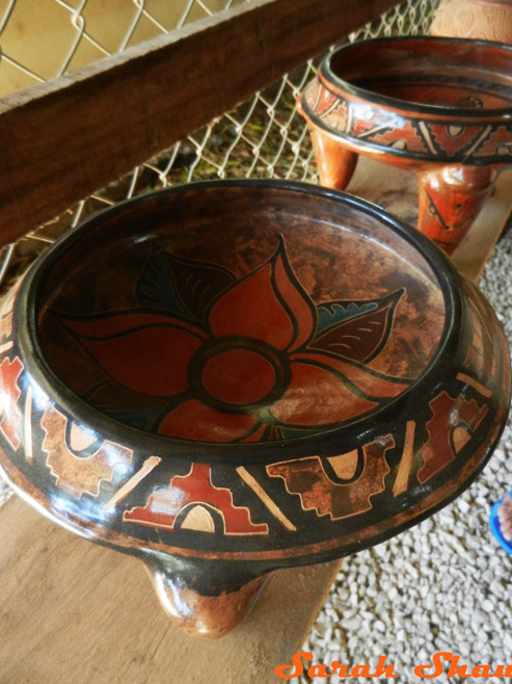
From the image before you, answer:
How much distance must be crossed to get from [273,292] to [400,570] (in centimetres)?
51

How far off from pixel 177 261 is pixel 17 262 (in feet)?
2.64

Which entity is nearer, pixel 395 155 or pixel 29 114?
pixel 29 114

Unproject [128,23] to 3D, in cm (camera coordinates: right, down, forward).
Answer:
(-26, -65, 120)

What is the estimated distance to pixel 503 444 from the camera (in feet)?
3.39

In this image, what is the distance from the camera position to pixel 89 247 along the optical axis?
51 cm

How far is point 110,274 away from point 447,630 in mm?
654

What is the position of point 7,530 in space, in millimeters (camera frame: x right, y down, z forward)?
(-261, 198, 631)

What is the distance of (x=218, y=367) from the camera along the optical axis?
0.54m

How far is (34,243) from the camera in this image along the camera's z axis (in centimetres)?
130

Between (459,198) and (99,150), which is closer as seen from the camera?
(99,150)

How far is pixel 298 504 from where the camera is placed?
1.09 feet

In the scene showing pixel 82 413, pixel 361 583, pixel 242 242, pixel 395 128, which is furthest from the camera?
pixel 361 583

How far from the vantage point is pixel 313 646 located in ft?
2.63

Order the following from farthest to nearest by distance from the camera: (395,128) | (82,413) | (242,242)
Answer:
1. (395,128)
2. (242,242)
3. (82,413)

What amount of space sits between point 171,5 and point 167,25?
47mm

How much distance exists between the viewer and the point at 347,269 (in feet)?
1.89

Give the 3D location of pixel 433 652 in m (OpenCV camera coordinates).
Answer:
(0.23, 0.41, 0.78)

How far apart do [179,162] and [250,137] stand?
9.7 inches

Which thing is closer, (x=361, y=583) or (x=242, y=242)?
(x=242, y=242)

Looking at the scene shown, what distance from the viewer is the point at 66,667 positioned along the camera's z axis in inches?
21.1

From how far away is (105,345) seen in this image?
518 millimetres

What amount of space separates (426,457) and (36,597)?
16.8 inches
